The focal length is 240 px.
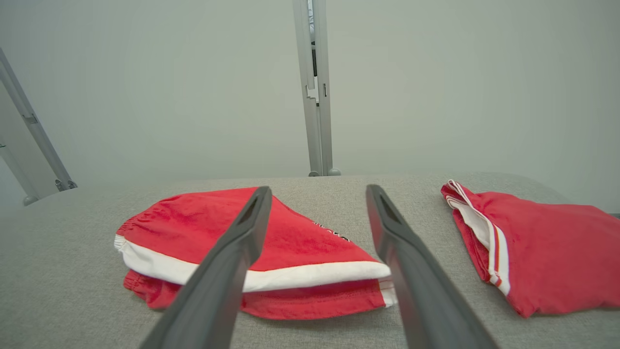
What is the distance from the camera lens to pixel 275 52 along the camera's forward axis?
24.85 inches

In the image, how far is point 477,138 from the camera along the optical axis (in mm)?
668

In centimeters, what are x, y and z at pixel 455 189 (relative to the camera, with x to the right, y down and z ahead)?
(19.4, 1.9, 31.7)

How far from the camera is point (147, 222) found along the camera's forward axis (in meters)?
0.264

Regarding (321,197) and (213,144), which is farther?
(213,144)

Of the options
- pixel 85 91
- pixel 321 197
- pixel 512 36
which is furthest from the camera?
pixel 85 91

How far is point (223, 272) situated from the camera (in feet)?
0.221

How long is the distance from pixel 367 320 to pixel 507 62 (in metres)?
0.706

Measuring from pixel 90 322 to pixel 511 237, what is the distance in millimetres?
430

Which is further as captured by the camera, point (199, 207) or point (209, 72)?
point (209, 72)

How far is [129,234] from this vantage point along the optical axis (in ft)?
0.827

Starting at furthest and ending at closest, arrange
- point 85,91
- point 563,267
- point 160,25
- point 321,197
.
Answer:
point 85,91
point 160,25
point 321,197
point 563,267

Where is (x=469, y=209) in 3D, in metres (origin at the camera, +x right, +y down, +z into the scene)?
(0.194, 0.042, 0.288)

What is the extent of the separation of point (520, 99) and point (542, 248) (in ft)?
1.859

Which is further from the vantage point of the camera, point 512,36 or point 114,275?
point 512,36

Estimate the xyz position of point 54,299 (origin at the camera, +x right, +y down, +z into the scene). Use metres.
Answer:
(-0.282, 0.137, 0.247)

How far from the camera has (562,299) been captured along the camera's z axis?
0.191 m

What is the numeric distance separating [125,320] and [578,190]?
1.104m

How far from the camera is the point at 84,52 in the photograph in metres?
0.678

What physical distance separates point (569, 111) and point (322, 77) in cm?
66.6

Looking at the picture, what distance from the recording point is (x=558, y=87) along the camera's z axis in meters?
0.582

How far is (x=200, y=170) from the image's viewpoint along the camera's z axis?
0.823m

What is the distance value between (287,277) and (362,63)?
0.593 m
